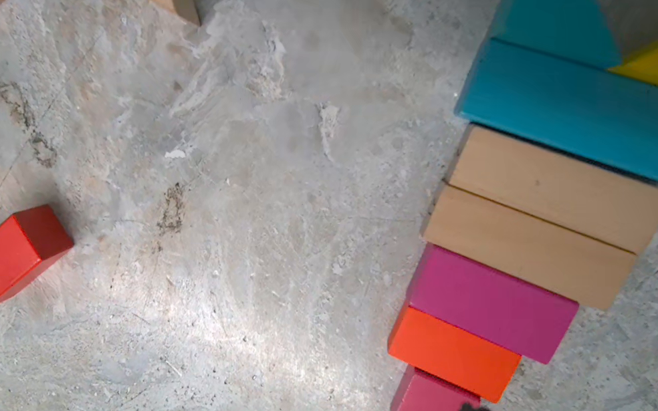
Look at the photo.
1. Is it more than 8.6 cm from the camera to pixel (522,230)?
yes
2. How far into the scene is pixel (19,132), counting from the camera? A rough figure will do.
around 23 cm
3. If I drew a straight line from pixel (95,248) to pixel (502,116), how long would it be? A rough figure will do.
around 21 cm
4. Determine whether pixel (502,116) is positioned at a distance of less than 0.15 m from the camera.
no
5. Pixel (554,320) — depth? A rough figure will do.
around 22 cm
